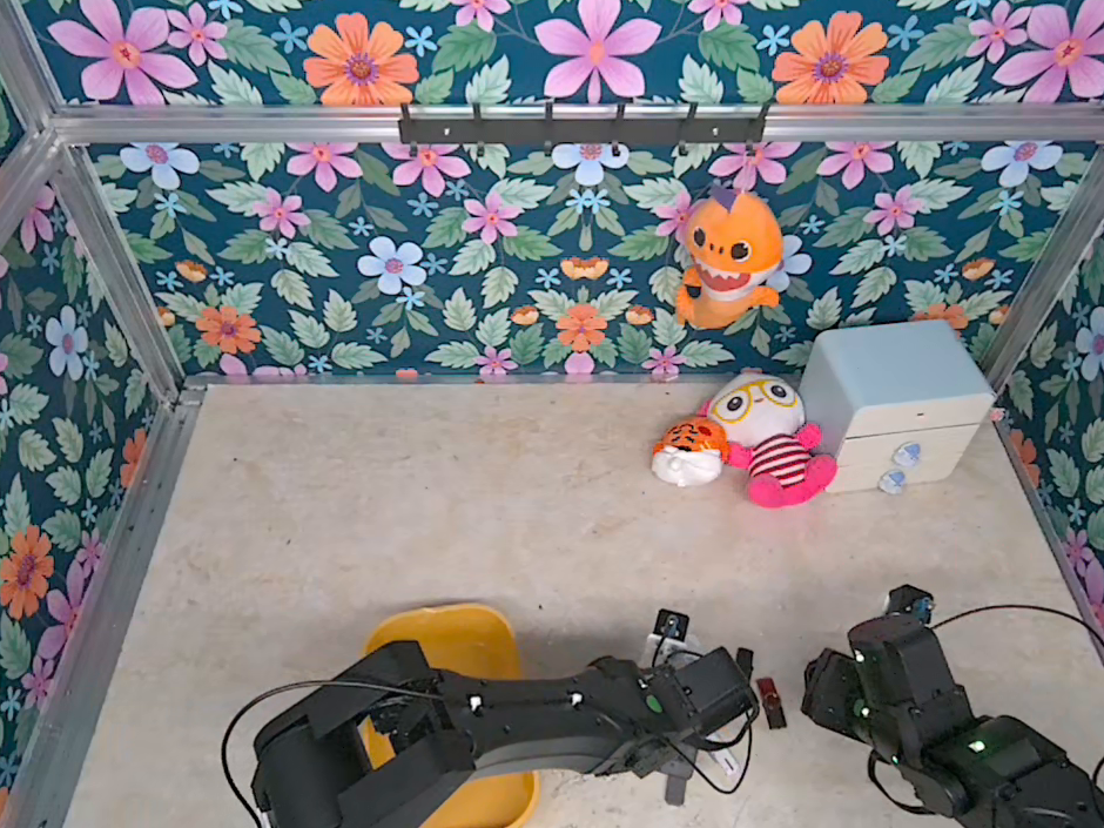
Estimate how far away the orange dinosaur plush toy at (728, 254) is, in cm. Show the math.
Edge pixels: (728, 183), (728, 324)
True span ≈ 16.7 cm
Apparent span = 324 - 183 = 141 px
Focal length ≈ 860 px
Distance from the camera = focal length × true span / apparent span = 860 × 16.7 / 141 = 101.9 cm
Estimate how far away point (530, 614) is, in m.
0.997
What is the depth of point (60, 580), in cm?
102.6
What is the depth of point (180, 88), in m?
0.934
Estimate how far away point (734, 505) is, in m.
1.093
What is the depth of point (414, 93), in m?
0.945
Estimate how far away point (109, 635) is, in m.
1.015
